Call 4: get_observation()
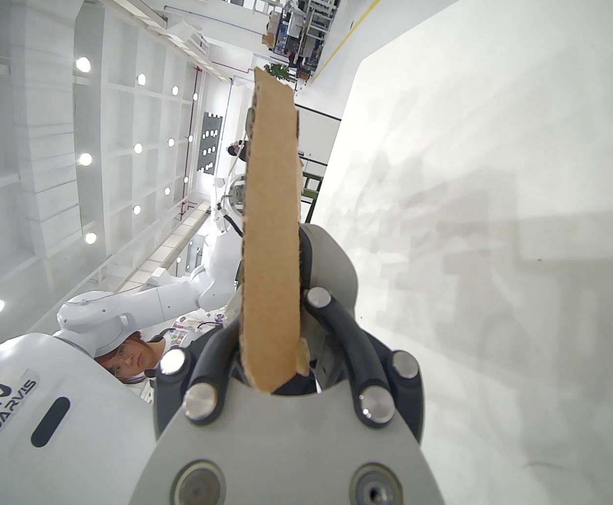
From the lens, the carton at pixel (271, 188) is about 0.08 meters away.
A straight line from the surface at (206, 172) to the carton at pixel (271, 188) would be 7.02 meters long.
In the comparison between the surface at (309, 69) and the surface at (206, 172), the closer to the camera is the surface at (309, 69).
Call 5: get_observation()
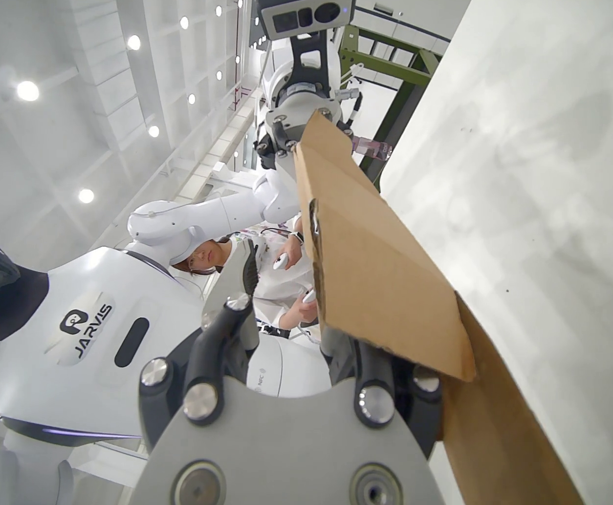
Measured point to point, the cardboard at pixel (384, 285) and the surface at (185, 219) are 0.50 meters apart.
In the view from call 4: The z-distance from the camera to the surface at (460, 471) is 0.15 meters.
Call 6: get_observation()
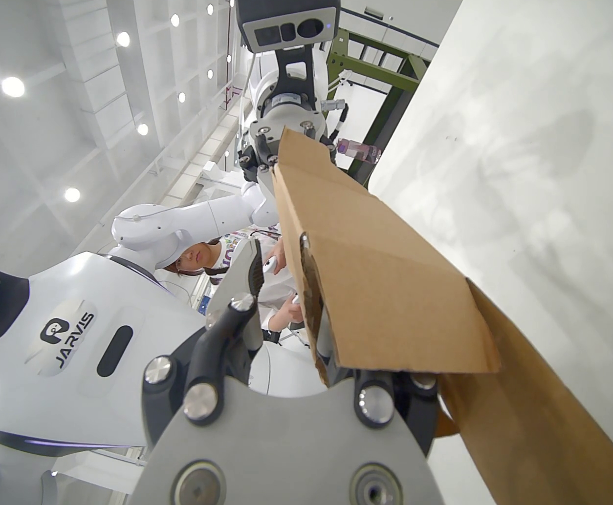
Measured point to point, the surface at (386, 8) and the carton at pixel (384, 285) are 1.49 meters apart.
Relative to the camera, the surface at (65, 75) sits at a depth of 2.77 meters.
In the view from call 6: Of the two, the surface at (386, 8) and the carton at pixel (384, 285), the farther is the surface at (386, 8).
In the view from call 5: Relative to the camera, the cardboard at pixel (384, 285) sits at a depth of 0.08 meters.
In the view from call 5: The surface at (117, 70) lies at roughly 3.22 meters from the camera.
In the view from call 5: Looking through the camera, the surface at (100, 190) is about 3.72 meters away.
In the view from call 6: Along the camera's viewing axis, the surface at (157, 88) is 4.05 meters out.
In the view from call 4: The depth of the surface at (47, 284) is 3.50 meters.
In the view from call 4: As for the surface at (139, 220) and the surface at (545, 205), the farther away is the surface at (139, 220).
